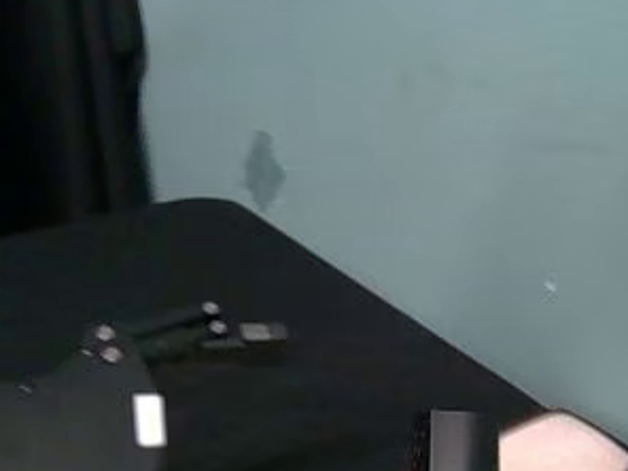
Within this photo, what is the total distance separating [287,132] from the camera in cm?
68.2

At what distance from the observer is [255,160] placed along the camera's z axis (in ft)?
2.407

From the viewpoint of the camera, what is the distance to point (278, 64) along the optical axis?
669 mm

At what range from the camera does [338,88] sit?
0.613m

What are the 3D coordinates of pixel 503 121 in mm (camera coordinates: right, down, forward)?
(111, -66, 486)

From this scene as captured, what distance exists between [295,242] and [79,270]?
0.171 metres

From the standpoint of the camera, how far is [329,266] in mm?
672

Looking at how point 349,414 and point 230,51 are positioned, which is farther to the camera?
point 230,51

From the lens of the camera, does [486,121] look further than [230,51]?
No

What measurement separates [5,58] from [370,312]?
493 mm

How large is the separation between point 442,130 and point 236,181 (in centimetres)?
28.4

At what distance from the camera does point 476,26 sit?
1.603 ft

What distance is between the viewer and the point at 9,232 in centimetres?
94.6

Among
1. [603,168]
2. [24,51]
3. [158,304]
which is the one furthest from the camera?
[24,51]

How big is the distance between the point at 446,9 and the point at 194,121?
1.183ft

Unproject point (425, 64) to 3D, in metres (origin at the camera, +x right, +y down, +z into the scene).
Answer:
(0.071, -0.107, 0.530)

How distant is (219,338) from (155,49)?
1.875 feet

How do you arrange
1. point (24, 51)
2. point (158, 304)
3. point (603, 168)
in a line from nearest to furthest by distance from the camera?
point (603, 168)
point (158, 304)
point (24, 51)

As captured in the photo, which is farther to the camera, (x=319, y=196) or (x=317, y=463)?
(x=319, y=196)

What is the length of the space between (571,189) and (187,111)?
0.454 meters

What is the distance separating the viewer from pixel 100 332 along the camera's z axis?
0.309 m

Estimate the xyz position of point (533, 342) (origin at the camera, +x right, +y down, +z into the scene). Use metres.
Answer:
(0.136, 0.066, 0.504)

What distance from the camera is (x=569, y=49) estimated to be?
0.436 m
